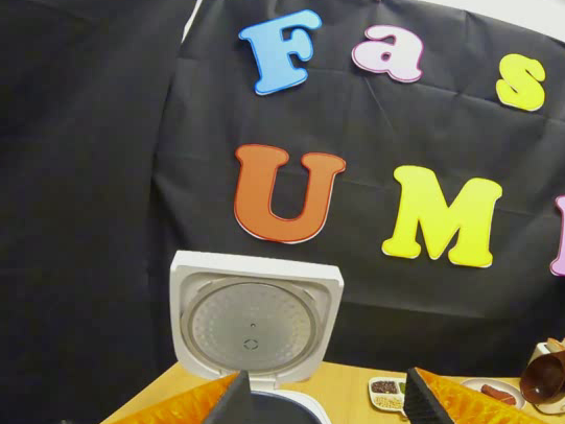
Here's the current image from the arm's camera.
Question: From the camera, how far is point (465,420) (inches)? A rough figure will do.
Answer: Seen from the camera, point (465,420) lies at a depth of 3in.

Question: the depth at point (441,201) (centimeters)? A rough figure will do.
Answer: Measured from the camera, point (441,201) is 91cm away.

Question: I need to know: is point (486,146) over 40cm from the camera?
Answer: Yes.

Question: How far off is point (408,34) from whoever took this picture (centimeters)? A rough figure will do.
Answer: The z-distance from the camera to point (408,34) is 91cm.

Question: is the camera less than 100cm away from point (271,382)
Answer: Yes.

